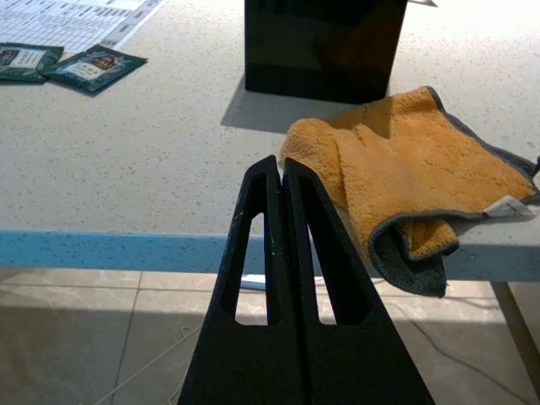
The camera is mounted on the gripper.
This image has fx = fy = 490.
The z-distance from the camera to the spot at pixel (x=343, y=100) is 46.8cm.
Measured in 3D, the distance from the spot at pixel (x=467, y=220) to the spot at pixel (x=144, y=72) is 33.9cm.
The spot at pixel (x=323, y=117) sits 45.0cm from the camera.
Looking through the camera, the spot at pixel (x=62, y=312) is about 132.9cm away.
